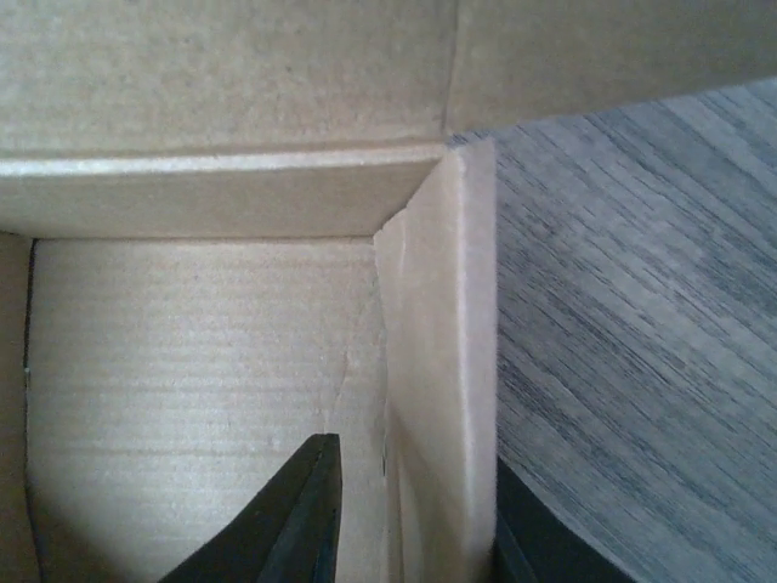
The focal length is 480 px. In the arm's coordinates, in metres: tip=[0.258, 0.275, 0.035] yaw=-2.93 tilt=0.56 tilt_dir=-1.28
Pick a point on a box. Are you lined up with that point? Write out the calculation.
Box: pixel (260, 272)
Going straight down, the gripper lands at: (394, 458)
Gap right in the image ~ -0.035 m
Gap up in the image ~ 0.042 m
Image right, in the arm's axes = (cos(yaw), sin(yaw)) = (cos(-2.93), sin(-2.93)) = (-0.978, -0.210)
Image up, in the arm's axes = (-sin(yaw), cos(yaw)) = (0.210, -0.978)
Move = gap right * image right + gap up * image up = -0.035 * (-0.978, -0.210) + 0.042 * (0.210, -0.978) = (0.043, -0.034) m
New position = tip + move = (0.258, 0.275) + (0.043, -0.034) = (0.301, 0.241) m
Distance to move = sqrt(0.043**2 + (-0.034)**2) = 0.055 m
Lined up (within 0.02 m)? 0.055 >= 0.02, so no
